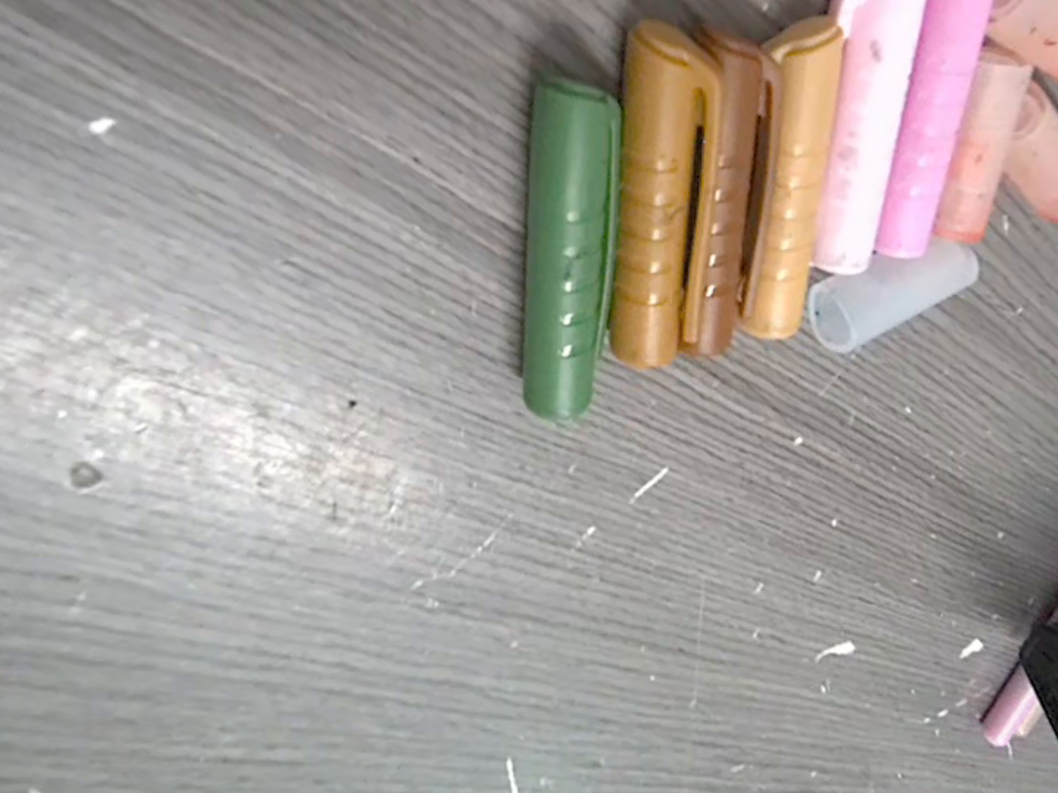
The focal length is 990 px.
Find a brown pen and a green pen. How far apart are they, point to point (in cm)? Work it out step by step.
Brown pen: pixel (808, 52), depth ~ 17.3 cm
Green pen: pixel (581, 120), depth ~ 15.6 cm
Difference across the image ~ 4.2 cm
Depth difference = 17.3 - 15.6 = 1.7 cm
Straight-line distance = sqrt(difference across the image**2 + depth difference**2) = sqrt(4.2**2 + 1.7**2) = 4.5 cm
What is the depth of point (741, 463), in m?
0.233
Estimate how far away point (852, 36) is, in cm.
18.1
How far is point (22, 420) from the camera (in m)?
0.145
